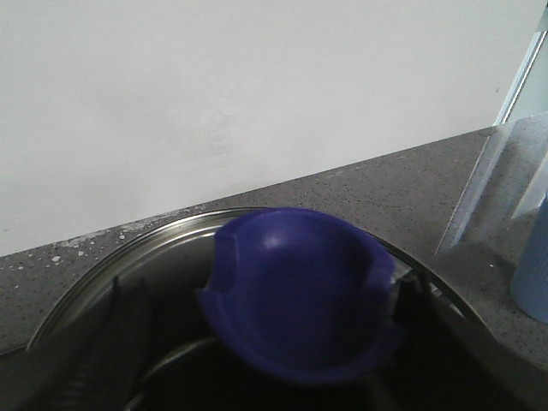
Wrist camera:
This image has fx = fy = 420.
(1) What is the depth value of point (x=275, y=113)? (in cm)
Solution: 44.1 cm
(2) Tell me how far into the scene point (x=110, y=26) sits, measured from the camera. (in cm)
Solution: 31.4 cm
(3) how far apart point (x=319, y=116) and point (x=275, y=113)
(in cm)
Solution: 6.2 cm
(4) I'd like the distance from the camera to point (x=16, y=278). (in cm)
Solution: 35.3 cm
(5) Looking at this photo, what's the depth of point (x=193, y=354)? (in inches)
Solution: 7.3 in
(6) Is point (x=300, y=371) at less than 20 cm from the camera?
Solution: yes
